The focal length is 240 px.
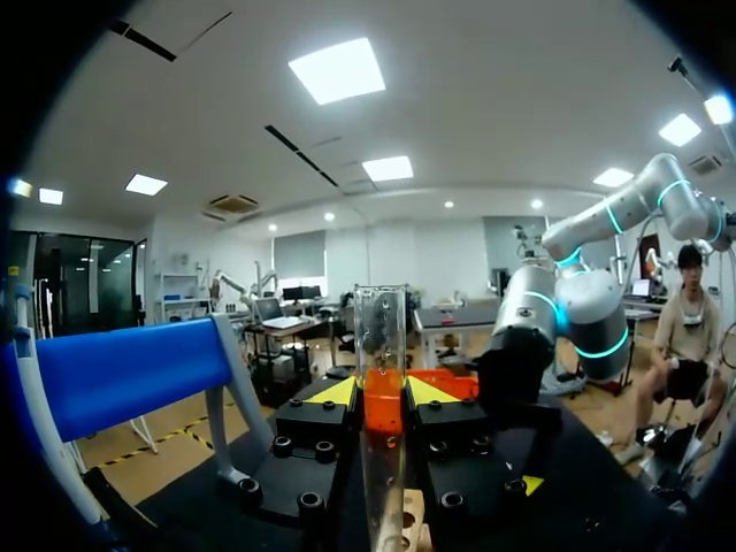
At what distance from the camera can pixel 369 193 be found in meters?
3.797

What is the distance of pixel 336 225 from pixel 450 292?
2.938 metres

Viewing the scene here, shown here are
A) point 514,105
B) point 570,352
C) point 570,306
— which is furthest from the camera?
point 570,352

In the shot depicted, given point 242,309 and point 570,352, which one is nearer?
point 570,352

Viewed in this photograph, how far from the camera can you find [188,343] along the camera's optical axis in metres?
0.172

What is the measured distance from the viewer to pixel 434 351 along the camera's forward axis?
1.803 m

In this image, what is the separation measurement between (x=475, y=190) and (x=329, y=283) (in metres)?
3.803

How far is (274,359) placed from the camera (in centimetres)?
242.5

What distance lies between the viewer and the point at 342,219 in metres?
4.939

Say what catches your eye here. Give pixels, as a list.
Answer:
- tube [382,345]

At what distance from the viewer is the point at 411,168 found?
298.0 centimetres

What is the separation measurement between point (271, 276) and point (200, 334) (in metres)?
3.354

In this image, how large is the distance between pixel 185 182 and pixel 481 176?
14.102 feet

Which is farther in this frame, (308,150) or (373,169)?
(373,169)

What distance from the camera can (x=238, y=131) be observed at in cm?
173.3

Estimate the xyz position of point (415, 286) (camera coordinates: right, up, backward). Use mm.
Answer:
(763, 24, -5246)

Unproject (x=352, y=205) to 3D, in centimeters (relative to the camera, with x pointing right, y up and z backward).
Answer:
(-49.4, 147.1, -415.6)

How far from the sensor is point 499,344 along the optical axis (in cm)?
20.6
